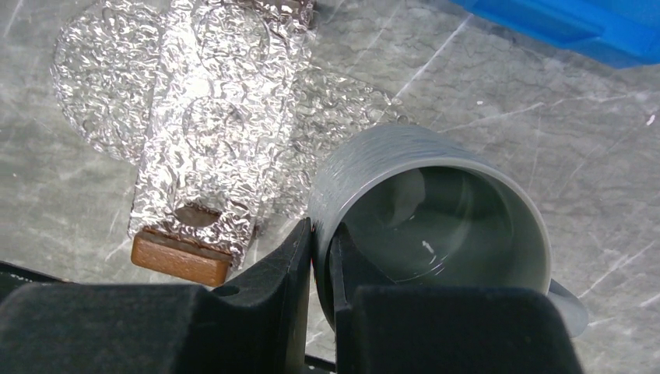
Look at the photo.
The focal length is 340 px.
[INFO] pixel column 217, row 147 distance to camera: 7.7 in
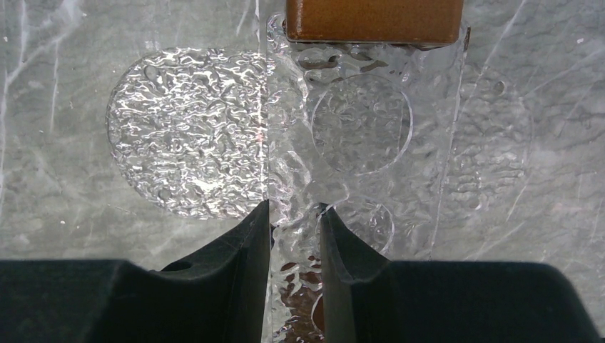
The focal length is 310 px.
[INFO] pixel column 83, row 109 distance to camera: 8.1 in
